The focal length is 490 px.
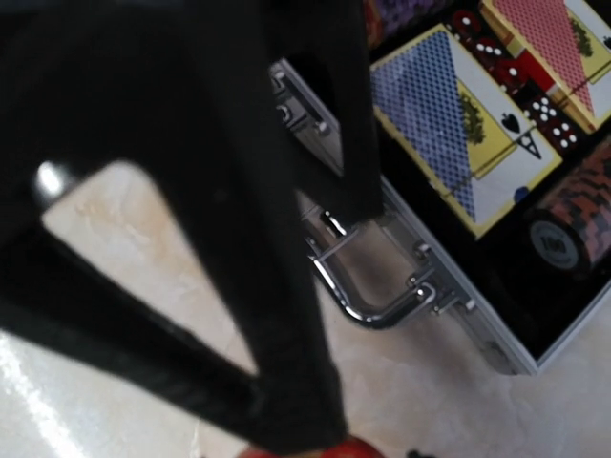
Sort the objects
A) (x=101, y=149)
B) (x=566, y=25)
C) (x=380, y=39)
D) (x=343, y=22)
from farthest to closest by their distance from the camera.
1. (x=566, y=25)
2. (x=380, y=39)
3. (x=343, y=22)
4. (x=101, y=149)

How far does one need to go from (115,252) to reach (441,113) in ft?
0.518

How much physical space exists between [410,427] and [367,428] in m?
0.019

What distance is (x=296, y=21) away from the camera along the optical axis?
13.3cm

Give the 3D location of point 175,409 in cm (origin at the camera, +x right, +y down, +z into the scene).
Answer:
(-5.2, 7.5, 19.2)

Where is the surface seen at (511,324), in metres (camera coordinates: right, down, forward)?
(0.084, 0.038, 0.184)

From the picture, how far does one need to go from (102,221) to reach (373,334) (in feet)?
0.427

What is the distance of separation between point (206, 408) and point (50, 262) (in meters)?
0.034

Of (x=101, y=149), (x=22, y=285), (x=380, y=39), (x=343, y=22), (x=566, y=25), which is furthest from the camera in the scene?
(x=566, y=25)

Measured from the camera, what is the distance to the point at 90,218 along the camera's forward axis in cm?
20.8

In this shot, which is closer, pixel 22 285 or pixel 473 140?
pixel 22 285

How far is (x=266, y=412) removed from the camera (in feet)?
0.247

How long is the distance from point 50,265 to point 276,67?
0.509ft

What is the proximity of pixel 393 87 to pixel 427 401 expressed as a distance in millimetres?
141

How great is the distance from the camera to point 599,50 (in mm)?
235

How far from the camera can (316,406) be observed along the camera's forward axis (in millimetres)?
73

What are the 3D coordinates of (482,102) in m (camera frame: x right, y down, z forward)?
(0.085, -0.059, 0.216)

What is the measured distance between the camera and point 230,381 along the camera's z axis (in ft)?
0.256

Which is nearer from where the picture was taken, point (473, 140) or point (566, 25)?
point (473, 140)

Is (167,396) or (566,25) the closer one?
(167,396)

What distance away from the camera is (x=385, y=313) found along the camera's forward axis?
0.196m

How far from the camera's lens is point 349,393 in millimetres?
202

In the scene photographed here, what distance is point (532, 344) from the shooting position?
0.184m
